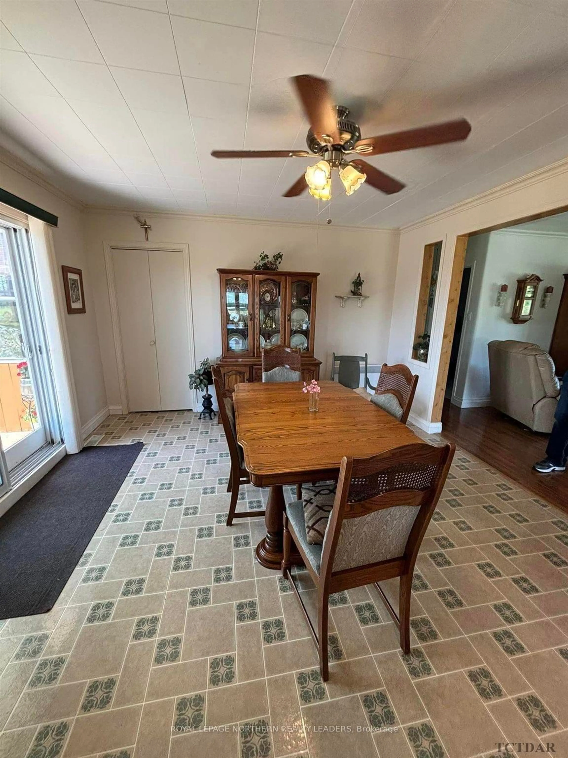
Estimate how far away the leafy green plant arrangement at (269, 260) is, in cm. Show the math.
Edge pixels: (254, 262), (281, 262)
True size ≈ 34.1 cm
Size in the image = 281 - 254 = 27 px
Focal length ≈ 300 px
Depth = focal length · true size / size in the image = 300 · 34.1 / 27 = 378.9 cm
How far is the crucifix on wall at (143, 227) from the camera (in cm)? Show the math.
Edge pixels: (136, 215), (148, 240)
True size ≈ 33.5 cm
Size in the image = √((148 - 136)² + (240 - 215)²) = 28 px
Depth = focal length · true size / size in the image = 300 · 33.5 / 28 = 358.9 cm
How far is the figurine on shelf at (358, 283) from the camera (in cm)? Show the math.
Edge pixels: (358, 273), (356, 296)
True size ≈ 32.9 cm
Size in the image = √((358 - 356)² + (296 - 273)²) = 23 px
Depth = focal length · true size / size in the image = 300 · 32.9 / 23 = 429.1 cm
